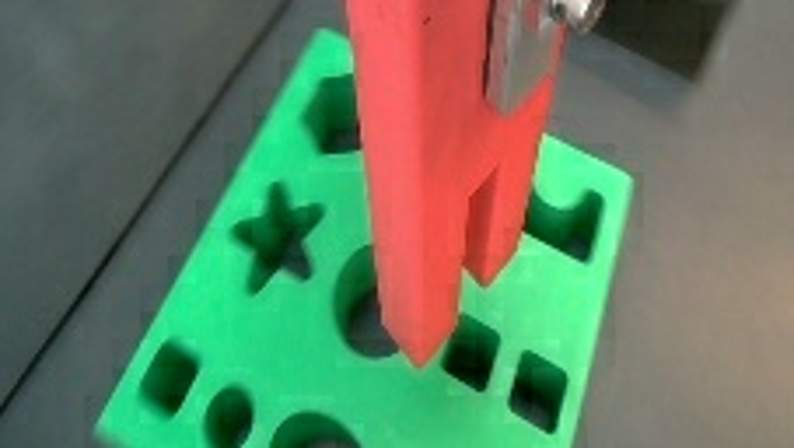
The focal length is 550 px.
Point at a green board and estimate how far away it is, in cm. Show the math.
Pixel: (267, 348)
Endpoints: (195, 252), (571, 431)
Span in pixels = √((571 - 195)² + (431 - 252)²) = 416 px
Physical span ≈ 22.7 cm
Depth = focal length · physical span / span in pixels = 550 · 22.7 / 416 = 30.0 cm
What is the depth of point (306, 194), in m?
0.342
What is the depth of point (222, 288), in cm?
31.7
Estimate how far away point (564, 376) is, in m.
0.297
